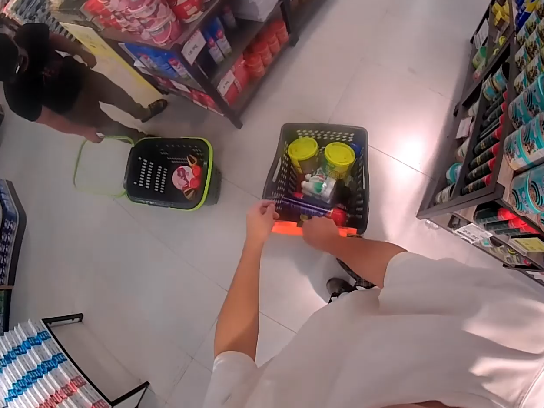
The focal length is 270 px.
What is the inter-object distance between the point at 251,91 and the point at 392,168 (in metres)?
1.004

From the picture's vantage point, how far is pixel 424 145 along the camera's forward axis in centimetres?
143.1

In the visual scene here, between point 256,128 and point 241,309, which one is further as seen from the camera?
point 256,128

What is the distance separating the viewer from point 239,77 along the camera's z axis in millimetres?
1520

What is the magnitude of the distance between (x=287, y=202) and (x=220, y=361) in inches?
32.76

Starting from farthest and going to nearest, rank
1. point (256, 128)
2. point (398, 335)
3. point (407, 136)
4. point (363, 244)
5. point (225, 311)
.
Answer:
point (256, 128) → point (407, 136) → point (363, 244) → point (225, 311) → point (398, 335)

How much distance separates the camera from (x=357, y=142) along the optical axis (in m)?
1.144

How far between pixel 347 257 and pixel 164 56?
119.9 centimetres

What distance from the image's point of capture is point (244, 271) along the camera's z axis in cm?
54.0

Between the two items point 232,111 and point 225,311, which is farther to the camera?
point 232,111

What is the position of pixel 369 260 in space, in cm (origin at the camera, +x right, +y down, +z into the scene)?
(19.6, 11.8, 51.2)

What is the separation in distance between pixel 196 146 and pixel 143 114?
2.620 ft

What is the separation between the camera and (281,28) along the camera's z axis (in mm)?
1469

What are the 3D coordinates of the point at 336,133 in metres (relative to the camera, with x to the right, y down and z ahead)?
(0.290, -0.314, 1.158)

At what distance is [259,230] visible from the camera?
603 millimetres

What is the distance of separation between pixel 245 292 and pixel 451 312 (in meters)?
0.388

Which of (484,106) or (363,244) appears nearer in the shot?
(363,244)

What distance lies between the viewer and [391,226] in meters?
1.419

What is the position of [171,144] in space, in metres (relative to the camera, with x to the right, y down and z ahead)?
(-0.564, -0.321, 1.409)

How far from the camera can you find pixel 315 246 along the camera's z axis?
65.0cm

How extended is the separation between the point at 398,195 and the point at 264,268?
88.9 centimetres

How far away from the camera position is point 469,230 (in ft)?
3.230

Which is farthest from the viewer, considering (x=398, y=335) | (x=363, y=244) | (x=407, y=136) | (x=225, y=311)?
(x=407, y=136)
